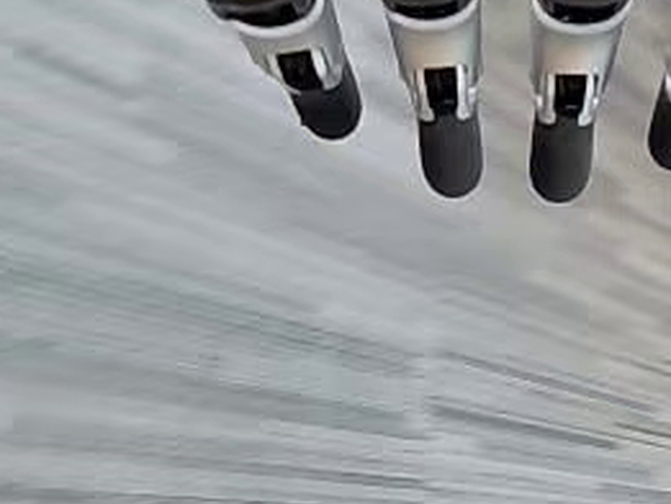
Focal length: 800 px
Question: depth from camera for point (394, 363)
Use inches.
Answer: Roughly 32.7 in.

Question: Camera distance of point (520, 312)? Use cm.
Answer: Around 95.1 cm.

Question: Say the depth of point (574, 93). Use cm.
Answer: It's 15.3 cm away.

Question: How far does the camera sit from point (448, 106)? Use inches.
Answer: Around 6.6 in.

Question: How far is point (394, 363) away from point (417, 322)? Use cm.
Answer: I get 5.2 cm.

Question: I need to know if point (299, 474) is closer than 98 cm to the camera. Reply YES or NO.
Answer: YES

